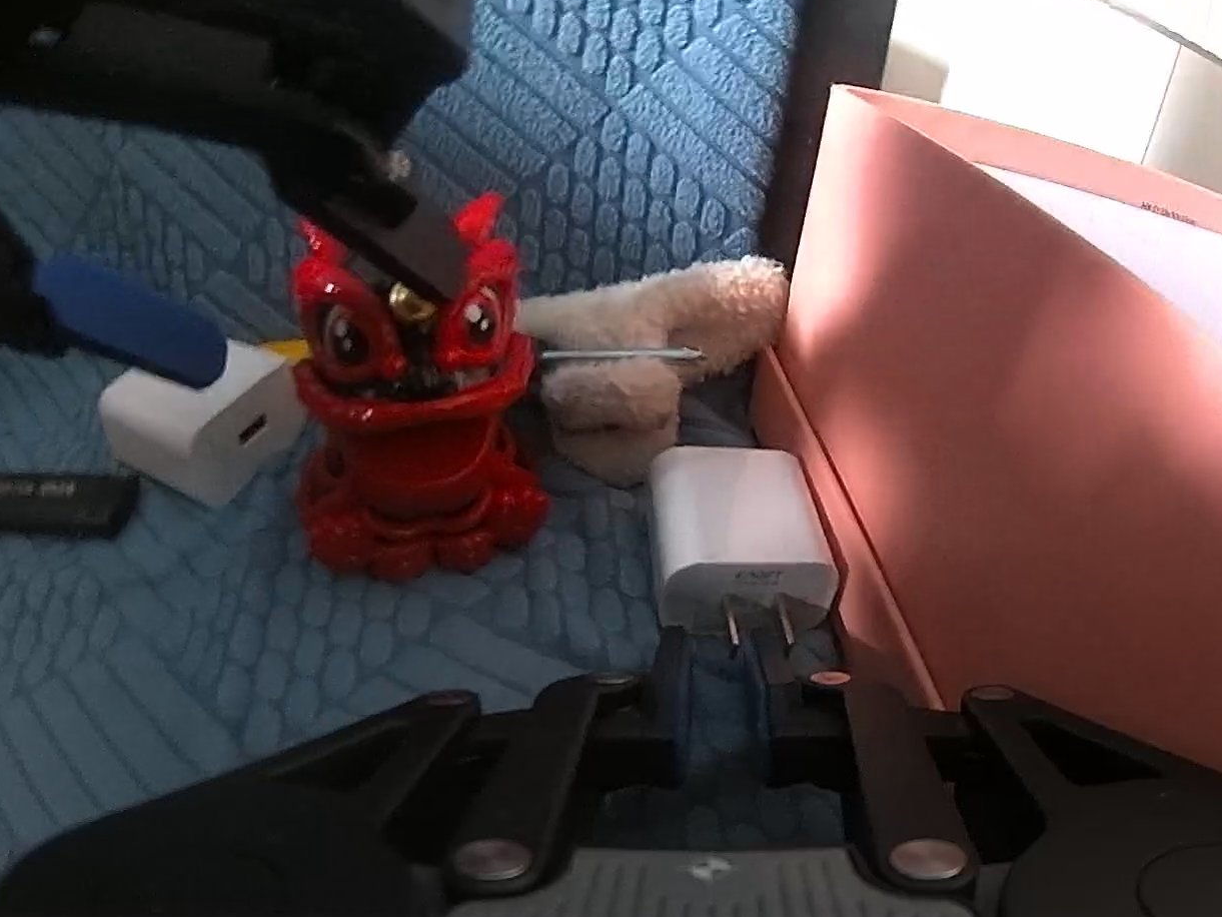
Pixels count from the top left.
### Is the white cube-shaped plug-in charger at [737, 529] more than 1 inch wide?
Yes.

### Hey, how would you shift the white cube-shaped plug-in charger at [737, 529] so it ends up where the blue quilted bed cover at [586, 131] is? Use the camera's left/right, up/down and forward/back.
Left 1.8 inches / up 4.9 inches / forward 1.7 inches.

